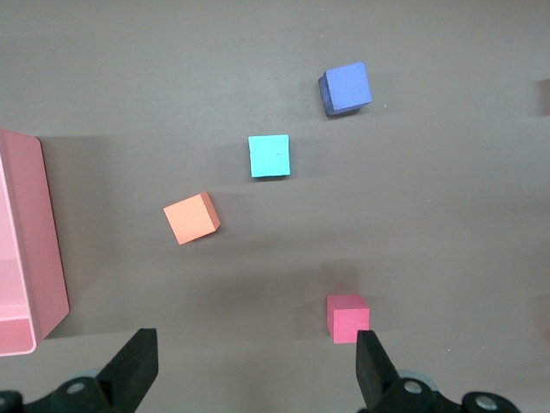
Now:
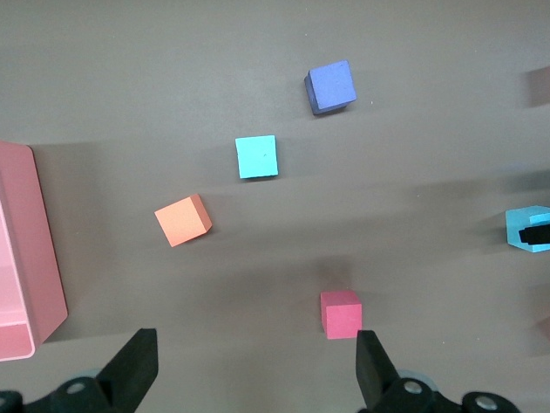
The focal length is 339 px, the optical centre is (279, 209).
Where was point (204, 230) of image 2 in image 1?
[213, 229]
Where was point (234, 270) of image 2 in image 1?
[240, 270]
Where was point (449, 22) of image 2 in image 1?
[465, 28]
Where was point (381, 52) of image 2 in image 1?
[396, 56]
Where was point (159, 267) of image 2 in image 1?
[164, 265]
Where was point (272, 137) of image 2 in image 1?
[286, 136]
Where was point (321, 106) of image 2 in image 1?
[336, 108]
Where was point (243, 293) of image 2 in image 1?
[249, 294]
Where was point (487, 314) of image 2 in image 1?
[494, 323]
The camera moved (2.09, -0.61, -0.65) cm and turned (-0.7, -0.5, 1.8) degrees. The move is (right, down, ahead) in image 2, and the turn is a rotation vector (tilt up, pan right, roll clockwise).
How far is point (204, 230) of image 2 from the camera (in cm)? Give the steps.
In image 1: (213, 229)
Lens distortion: small
With the camera's turn undone = (213, 229) rotated by (0.7, 0.5, -1.8) degrees = (217, 227)
Disparity in x = 217 - 204 = 13 px
Pixels from centre = 217 - 279 = -62 px
Depth = (focal length * move right - pixels from centre * move ahead) / disparity = (339 * 2.09 - (-62) * (-0.65)) / 13 = (708.51 - 40.3) / 13 = 668.21 / 13 = 51.4 cm
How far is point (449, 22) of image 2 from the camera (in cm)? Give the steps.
In image 1: (465, 28)
Lens distortion: small
With the camera's turn undone = (465, 28) rotated by (0.7, 0.5, -1.8) degrees = (464, 16)
Disparity in x = 464 - 449 = 15 px
Pixels from centre = 464 - 279 = 185 px
Depth = (focal length * move right - pixels from centre * move ahead) / disparity = (339 * 2.09 - 185 * (-0.65)) / 15 = (708.51 - (-120.25)) / 15 = 828.76 / 15 = 55.3 cm
